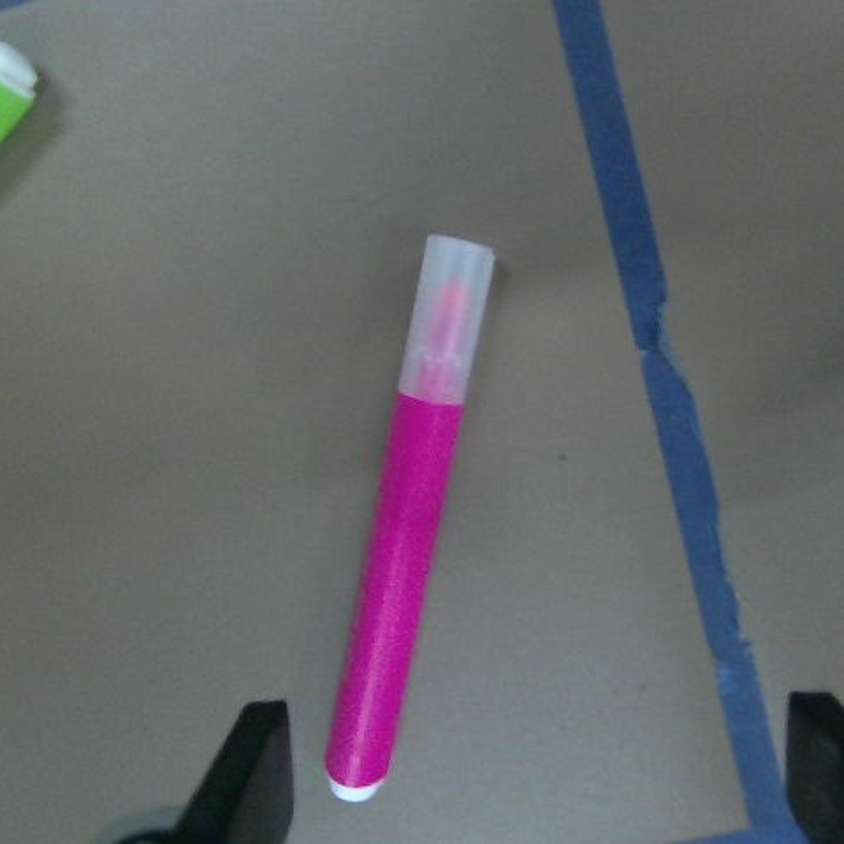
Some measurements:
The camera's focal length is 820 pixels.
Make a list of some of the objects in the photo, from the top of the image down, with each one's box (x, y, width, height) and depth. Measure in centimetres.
1. blue tape: [554, 0, 239, 832], 19.1 cm
2. pink marker: [325, 236, 169, 566], 17.5 cm

